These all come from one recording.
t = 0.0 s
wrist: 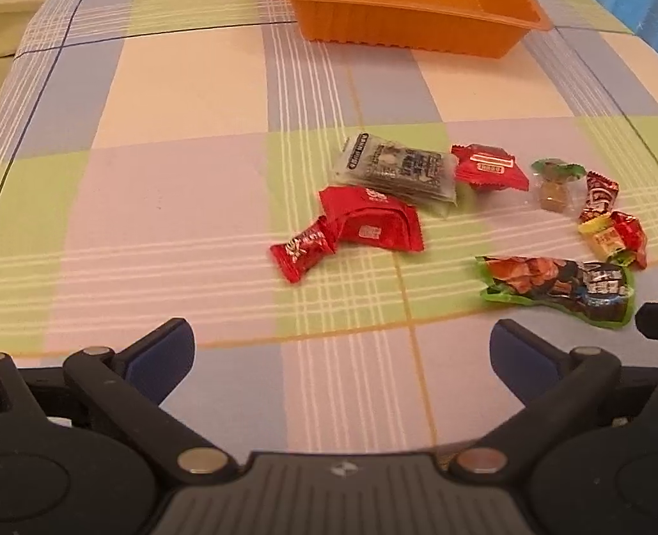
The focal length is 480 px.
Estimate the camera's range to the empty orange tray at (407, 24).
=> It's 15.9 in away.
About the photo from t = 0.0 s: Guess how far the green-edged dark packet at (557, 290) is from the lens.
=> Close to 10.9 in.
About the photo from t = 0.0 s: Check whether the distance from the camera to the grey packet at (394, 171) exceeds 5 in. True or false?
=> true
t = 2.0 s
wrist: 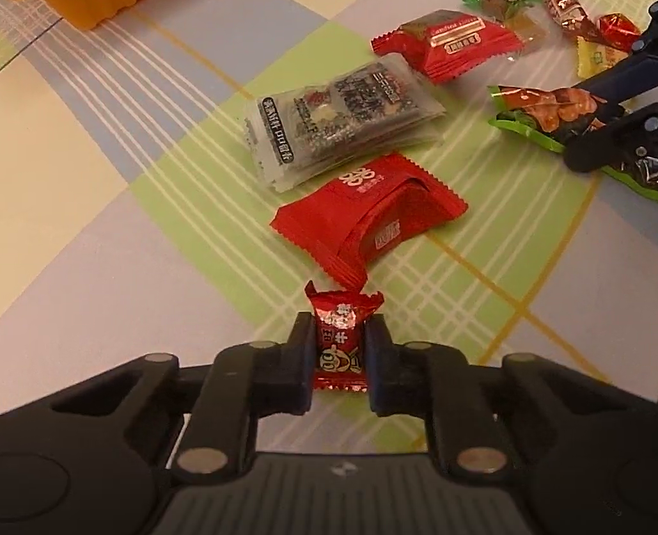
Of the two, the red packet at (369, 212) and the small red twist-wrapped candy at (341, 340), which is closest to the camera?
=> The small red twist-wrapped candy, I think.
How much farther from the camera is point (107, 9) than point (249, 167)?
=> About 1.5 in further away.
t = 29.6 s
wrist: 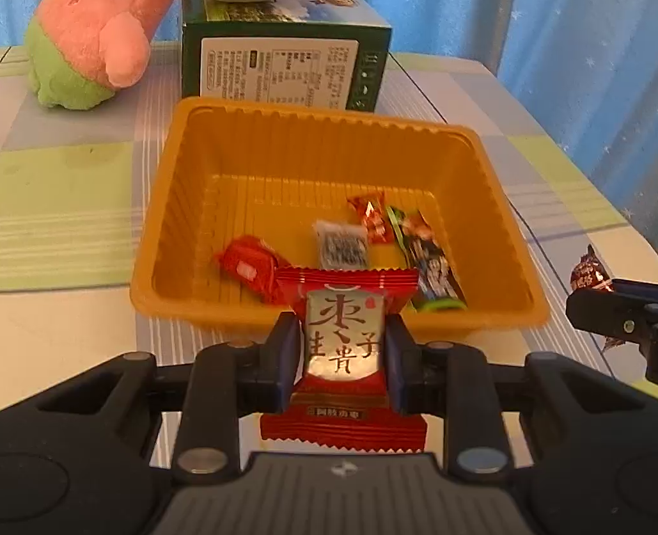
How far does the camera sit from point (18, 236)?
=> 13.3 in or so.
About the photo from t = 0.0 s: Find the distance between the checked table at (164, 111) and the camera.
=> Around 14.6 in.
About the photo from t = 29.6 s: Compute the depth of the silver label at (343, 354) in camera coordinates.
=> Estimated at 5.6 in.
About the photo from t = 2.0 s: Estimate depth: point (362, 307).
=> Approximately 6.1 in.
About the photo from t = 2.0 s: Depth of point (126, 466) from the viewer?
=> About 2.4 in from the camera.
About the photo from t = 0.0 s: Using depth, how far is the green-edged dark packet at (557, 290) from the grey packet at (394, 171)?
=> approx 5.3 in
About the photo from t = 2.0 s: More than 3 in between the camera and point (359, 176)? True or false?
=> true
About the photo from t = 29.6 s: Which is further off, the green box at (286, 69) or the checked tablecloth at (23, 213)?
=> The green box lies farther out.
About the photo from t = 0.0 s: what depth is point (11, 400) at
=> Roughly 2.8 in.
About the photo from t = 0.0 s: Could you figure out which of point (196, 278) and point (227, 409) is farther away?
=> Point (196, 278) is the farther one.
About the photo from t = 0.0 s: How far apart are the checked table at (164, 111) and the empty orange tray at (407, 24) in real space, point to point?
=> About 9.3 in.
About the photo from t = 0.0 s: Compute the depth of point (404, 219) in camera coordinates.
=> It's about 11.7 in away.
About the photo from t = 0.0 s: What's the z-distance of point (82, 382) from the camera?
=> Looks like 3.3 in.
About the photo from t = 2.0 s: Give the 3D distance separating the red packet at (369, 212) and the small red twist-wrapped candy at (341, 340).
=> Around 2.0 in, point to point.
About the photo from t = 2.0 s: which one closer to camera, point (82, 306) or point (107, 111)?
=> That would be point (82, 306).
